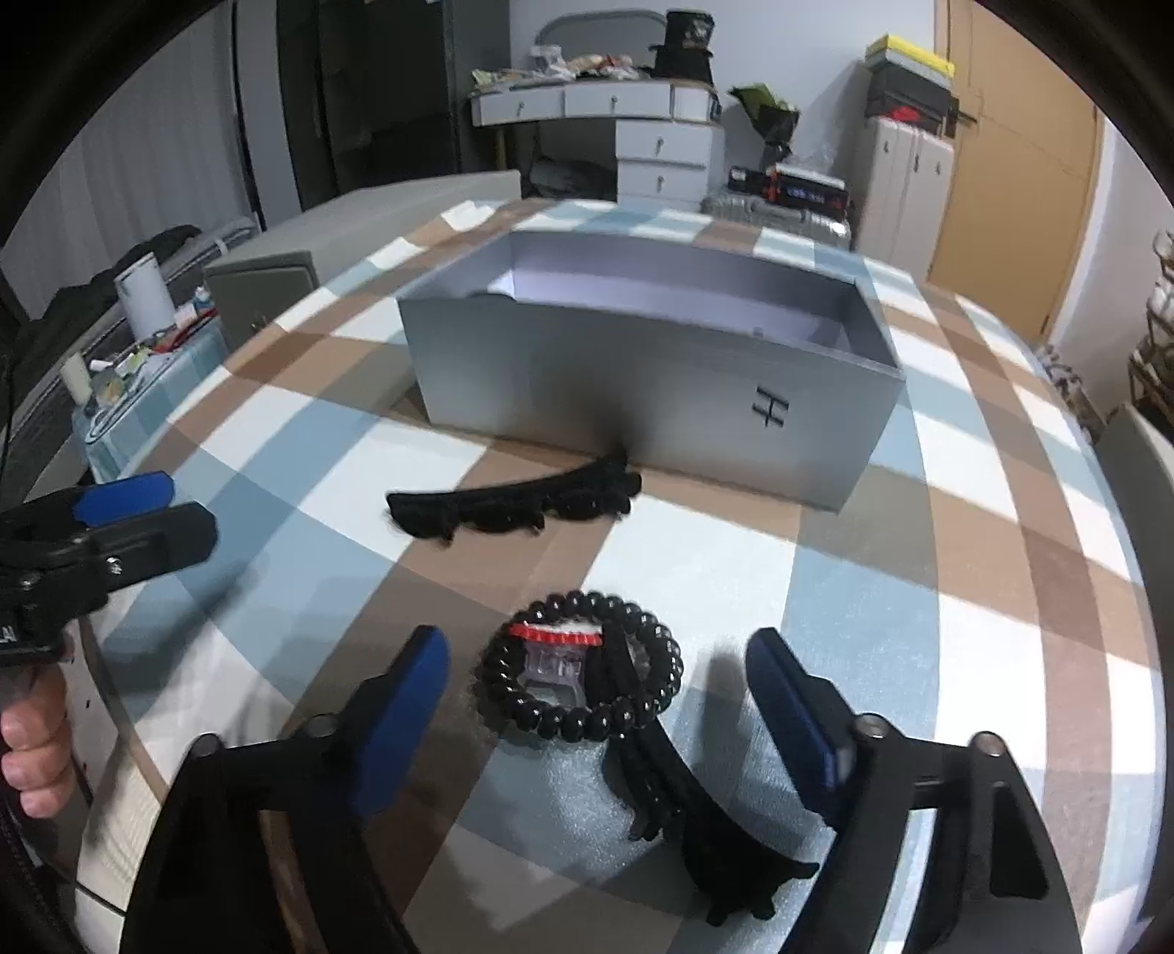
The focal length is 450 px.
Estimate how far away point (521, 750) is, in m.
0.108
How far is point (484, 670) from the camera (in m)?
0.113
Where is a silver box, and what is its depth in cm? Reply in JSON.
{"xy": [723, 365], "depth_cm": 13.2}
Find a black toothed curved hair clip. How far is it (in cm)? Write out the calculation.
Position in the image: (601, 488)
Edge pixels: (396, 524), (640, 480)
Size in pixels = √((640 − 396)² + (524 − 480)²) = 248 px
True size ≈ 8.9 cm
Depth = focal length × true size ÷ size in pixels = 450 × 8.9 ÷ 248 = 16.1 cm
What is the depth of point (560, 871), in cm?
8.6
